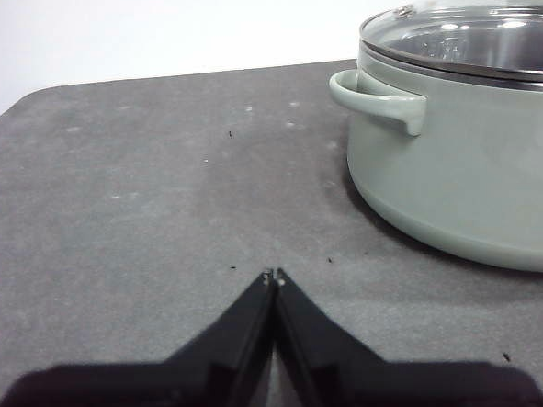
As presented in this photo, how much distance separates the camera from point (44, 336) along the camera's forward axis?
0.270m

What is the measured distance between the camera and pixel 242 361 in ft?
0.261

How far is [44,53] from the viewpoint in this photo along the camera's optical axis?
0.697 meters

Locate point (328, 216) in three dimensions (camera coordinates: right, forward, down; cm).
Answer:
(4.9, 35.9, 1.1)

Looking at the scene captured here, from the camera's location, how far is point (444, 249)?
0.954 feet

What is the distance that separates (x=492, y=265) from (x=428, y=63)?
0.139m

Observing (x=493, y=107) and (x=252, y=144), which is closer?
(x=493, y=107)

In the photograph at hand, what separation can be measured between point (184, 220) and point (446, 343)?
0.227 metres

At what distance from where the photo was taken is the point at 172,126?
1.802 ft

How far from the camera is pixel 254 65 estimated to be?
2.501 feet

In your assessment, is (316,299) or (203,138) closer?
(316,299)

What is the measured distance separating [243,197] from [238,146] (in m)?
0.110

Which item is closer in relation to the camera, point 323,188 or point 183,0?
point 323,188

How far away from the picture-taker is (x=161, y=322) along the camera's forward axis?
10.79 inches

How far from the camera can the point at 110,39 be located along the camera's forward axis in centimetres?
70.0

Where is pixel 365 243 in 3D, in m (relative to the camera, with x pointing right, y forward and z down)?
(0.073, 0.327, 0.031)

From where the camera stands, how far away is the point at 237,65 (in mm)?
756

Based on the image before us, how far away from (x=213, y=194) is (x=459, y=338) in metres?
0.243

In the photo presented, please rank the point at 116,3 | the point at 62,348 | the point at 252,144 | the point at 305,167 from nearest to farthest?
the point at 62,348 < the point at 305,167 < the point at 252,144 < the point at 116,3

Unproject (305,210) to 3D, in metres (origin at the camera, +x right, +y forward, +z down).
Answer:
(0.030, 0.368, 0.006)

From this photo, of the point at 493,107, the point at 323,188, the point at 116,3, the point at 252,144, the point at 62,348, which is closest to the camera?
the point at 493,107

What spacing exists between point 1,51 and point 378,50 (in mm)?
673
